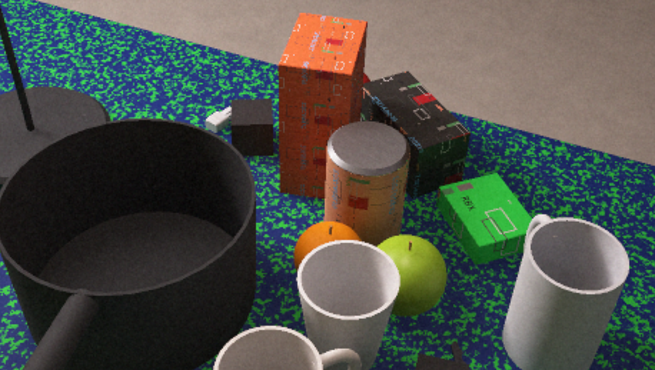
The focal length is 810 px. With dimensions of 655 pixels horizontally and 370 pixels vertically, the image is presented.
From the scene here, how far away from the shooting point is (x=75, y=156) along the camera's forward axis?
0.722 meters

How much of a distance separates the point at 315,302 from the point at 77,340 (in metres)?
0.194

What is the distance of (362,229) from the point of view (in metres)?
0.738

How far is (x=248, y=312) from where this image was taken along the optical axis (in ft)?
2.326

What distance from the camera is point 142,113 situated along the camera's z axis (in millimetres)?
915

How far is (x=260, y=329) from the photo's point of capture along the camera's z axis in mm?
599

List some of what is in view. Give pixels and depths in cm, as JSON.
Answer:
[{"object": "cup", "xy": [348, 292], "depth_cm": 68.4}, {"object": "box", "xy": [421, 129], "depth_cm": 80.3}, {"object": "block", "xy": [252, 126], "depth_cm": 84.0}, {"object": "can", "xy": [366, 179], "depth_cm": 69.6}]

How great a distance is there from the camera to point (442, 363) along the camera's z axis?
0.619m

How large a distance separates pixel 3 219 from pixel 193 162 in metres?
0.169

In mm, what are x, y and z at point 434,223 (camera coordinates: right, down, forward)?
(105, 38, 802)

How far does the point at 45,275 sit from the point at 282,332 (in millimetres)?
258

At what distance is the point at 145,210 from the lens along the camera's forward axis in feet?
2.610

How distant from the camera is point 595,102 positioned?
2.051 metres

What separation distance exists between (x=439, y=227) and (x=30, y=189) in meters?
0.375

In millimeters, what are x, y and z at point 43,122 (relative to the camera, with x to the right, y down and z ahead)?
(-299, -67, 870)
